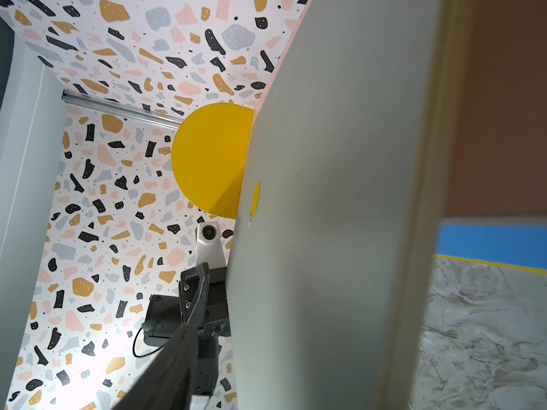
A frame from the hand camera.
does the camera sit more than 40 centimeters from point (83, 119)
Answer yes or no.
yes
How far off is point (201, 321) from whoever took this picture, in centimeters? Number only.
25.7
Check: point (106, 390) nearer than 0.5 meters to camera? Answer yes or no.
no
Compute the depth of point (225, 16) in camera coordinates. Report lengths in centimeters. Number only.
36.2
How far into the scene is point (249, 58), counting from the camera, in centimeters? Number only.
44.3
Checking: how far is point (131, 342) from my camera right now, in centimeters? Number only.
71.6
